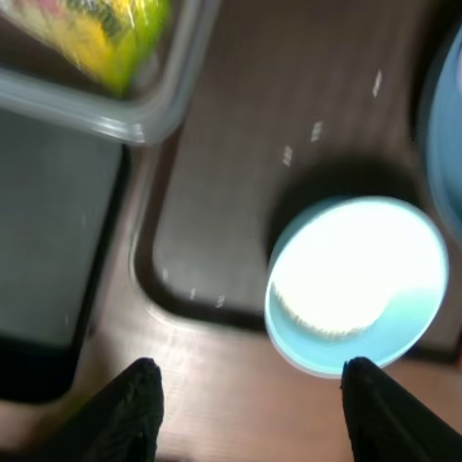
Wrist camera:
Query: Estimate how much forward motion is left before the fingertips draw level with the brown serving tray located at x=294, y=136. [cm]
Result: ~20.2 cm
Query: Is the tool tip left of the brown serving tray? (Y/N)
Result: Y
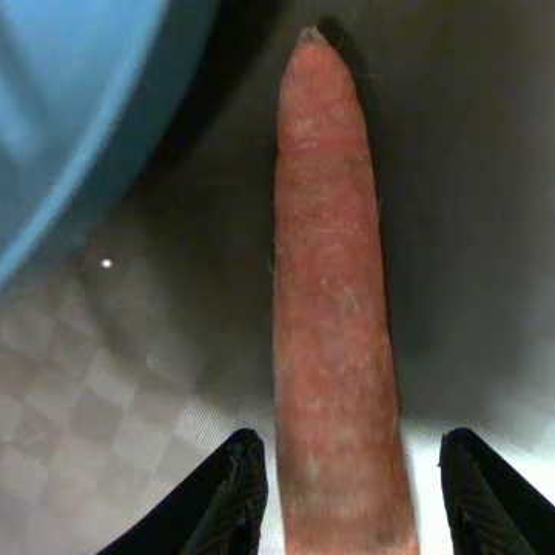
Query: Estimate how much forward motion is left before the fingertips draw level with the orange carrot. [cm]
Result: ~1.4 cm
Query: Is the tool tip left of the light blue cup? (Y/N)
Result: N
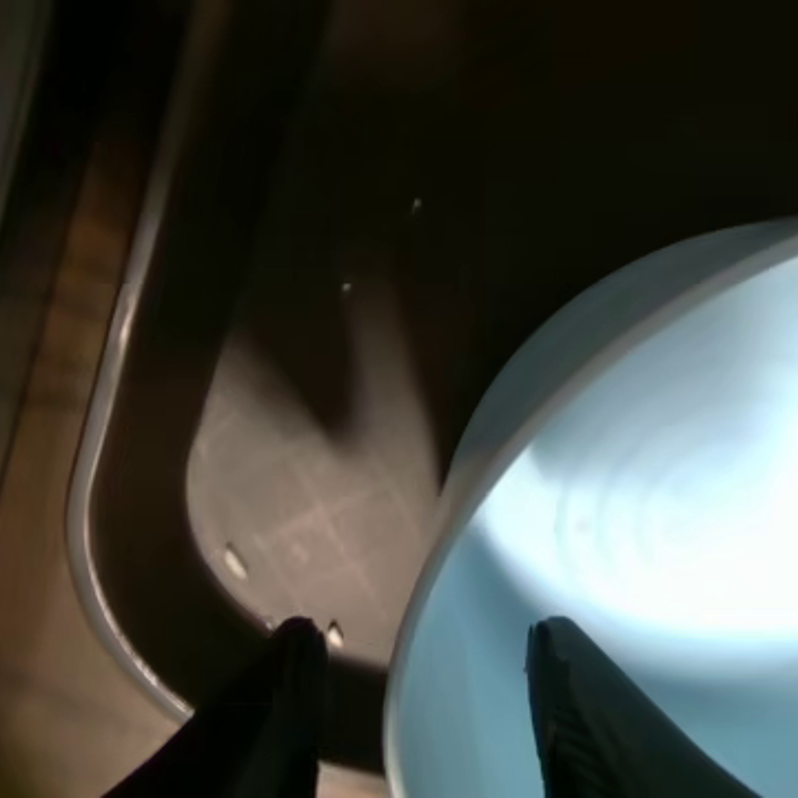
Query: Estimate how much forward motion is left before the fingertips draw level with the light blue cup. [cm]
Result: ~3.2 cm
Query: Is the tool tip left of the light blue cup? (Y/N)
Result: Y
